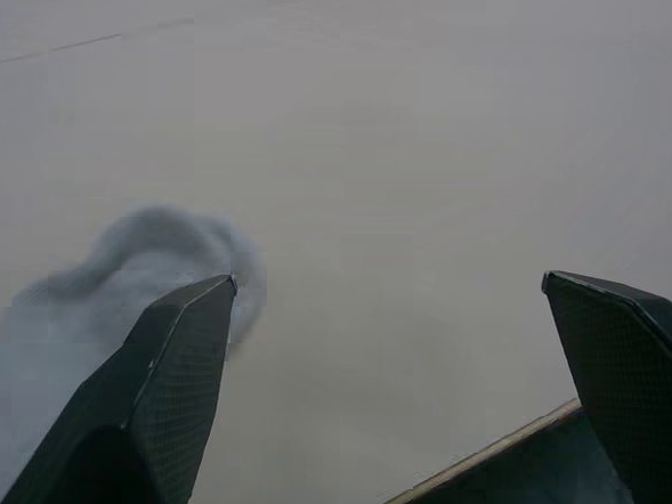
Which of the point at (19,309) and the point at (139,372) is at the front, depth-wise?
The point at (139,372)
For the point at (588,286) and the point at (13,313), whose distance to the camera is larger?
The point at (13,313)
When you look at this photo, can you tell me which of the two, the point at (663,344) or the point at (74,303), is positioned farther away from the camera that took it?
The point at (74,303)
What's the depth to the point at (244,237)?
Approx. 7.7 inches
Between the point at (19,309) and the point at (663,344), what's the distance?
Approx. 8.1 inches
